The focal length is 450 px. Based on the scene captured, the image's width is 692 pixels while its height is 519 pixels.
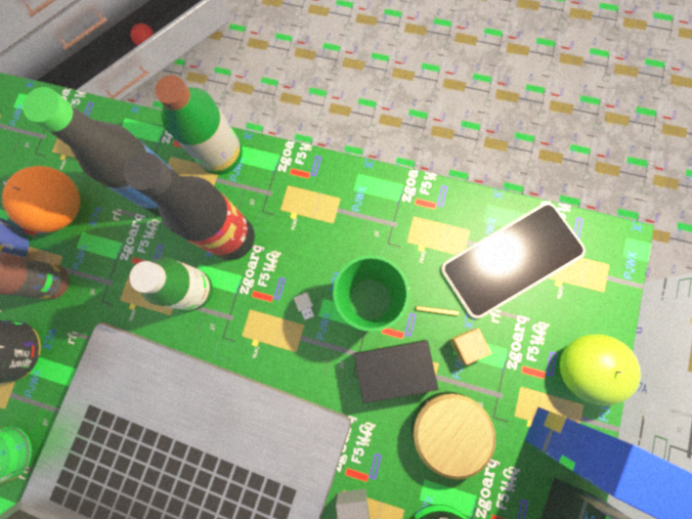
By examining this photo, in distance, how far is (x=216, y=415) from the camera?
0.51 metres

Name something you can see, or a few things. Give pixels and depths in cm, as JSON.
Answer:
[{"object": "bottle", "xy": [172, 283], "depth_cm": 44.8}, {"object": "cup", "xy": [371, 293], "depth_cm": 53.6}, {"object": "box", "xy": [631, 475], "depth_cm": 33.0}]

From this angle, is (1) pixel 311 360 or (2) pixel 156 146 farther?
(2) pixel 156 146

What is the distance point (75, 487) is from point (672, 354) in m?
0.84

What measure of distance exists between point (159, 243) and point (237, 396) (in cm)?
21.5

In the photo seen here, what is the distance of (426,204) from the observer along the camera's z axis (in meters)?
0.56

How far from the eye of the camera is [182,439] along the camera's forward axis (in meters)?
0.51

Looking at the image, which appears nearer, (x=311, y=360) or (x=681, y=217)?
(x=311, y=360)

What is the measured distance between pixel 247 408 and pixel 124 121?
1.347 feet

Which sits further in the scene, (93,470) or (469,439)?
(93,470)

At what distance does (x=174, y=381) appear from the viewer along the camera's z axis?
1.706ft

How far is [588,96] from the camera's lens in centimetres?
157.1

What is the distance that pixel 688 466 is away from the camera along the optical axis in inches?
24.25

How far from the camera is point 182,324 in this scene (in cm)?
54.3

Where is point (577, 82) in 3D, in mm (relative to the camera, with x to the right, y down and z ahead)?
(803, -616, 1581)

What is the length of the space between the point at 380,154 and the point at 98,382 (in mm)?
1233

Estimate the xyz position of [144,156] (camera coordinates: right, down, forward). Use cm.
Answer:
(-15.3, -7.8, 33.3)

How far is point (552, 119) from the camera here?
1562mm
